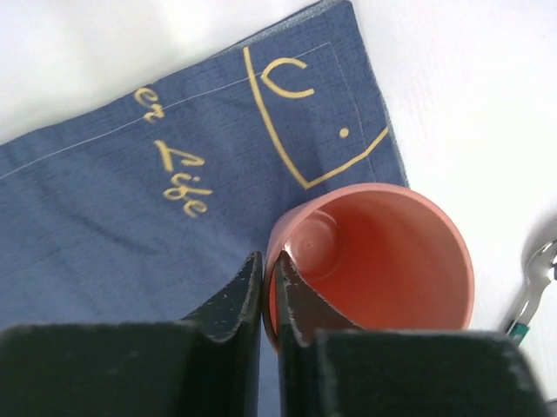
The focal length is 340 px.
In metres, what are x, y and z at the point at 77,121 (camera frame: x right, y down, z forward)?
(-0.142, -0.064, 0.238)

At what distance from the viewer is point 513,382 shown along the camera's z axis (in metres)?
0.031

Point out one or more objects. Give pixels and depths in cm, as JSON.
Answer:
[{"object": "cup", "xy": [392, 261], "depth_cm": 19.3}]

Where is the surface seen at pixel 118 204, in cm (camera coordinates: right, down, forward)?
(-12.1, -0.5, 25.7)

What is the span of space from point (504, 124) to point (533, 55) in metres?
0.051

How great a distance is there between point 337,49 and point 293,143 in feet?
0.235

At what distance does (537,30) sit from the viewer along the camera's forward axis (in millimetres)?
242

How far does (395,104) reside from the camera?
0.250 m

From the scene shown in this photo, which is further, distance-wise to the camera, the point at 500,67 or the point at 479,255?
the point at 479,255

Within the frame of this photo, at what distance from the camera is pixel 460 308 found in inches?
5.80

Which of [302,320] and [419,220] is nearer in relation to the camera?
[302,320]

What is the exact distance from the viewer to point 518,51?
0.801 feet

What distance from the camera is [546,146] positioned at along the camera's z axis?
262mm

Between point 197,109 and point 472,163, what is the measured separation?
0.212 meters

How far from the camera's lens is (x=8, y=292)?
0.275m

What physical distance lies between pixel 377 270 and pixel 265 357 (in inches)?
5.07

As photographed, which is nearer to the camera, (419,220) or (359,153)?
(419,220)

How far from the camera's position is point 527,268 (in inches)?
11.04
